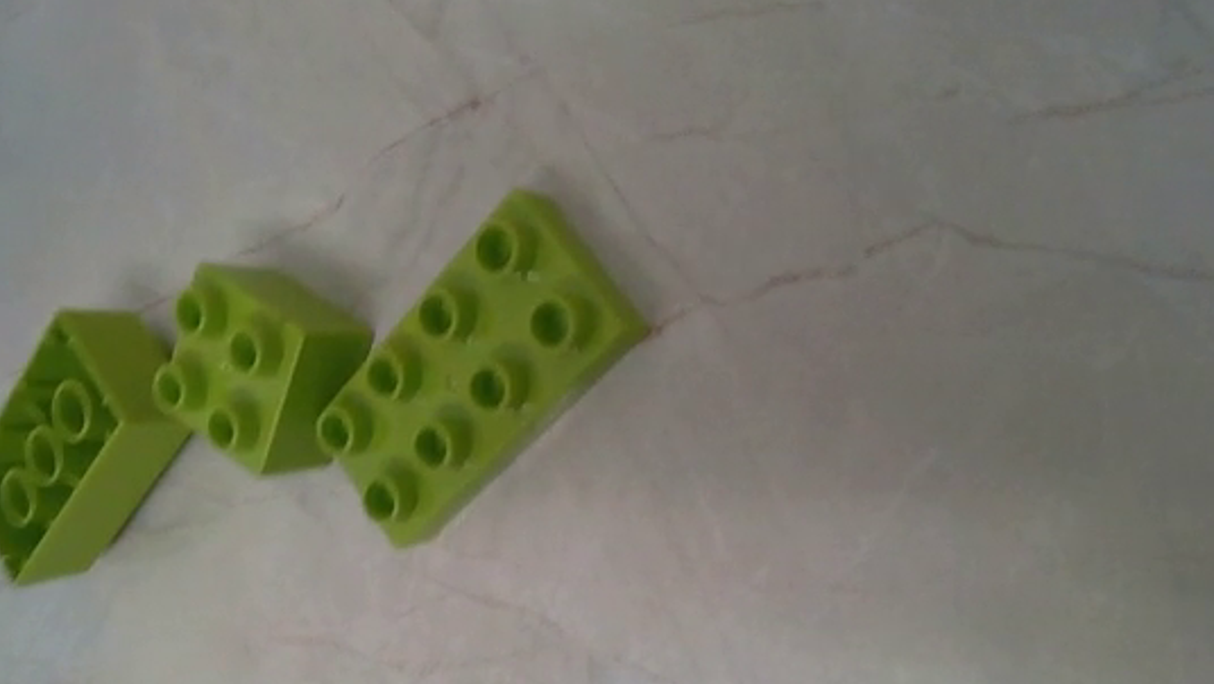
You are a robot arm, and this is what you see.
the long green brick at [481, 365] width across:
0.031 meters
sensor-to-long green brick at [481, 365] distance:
0.149 meters
